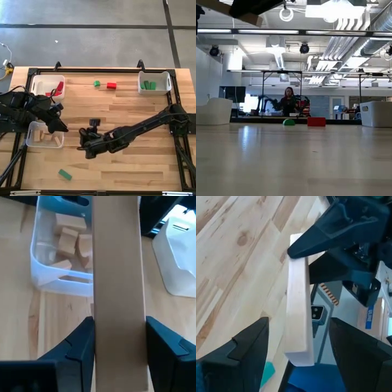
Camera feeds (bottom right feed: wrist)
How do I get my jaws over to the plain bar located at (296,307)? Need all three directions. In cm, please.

0.3 cm left, 0.5 cm up and 1.7 cm forward

